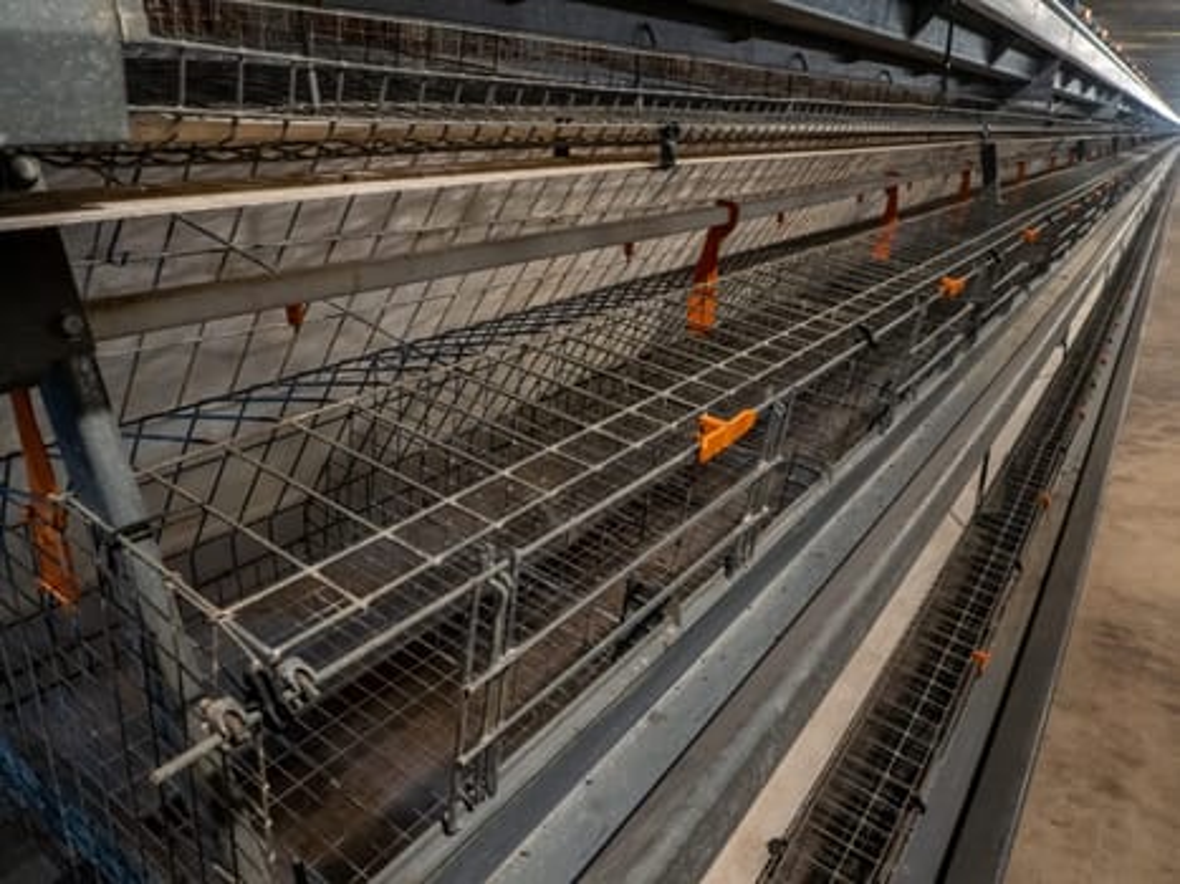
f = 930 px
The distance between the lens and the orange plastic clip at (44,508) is 827 millimeters.
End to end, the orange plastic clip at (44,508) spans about 180 millimeters.
